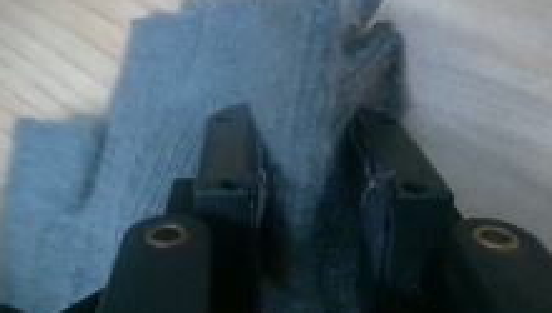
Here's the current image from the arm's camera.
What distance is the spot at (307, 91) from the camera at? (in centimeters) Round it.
9 centimeters
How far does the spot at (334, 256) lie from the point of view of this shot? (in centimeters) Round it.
9 centimeters
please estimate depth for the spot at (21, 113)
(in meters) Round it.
0.16 meters
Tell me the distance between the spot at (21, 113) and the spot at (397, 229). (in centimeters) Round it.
13 centimeters
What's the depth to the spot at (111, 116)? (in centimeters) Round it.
14 centimeters
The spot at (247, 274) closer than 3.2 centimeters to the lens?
No
